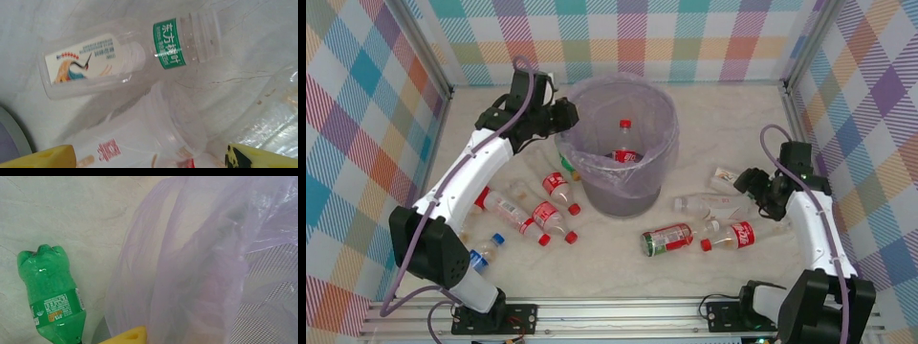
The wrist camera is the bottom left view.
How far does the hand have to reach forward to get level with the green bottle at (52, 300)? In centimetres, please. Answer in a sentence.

The axial distance from the jaws to the green bottle at (52, 300) is 12.7 centimeters.

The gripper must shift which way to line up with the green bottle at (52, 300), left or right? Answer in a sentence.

Relative to my fingers, the green bottle at (52, 300) is on my left.

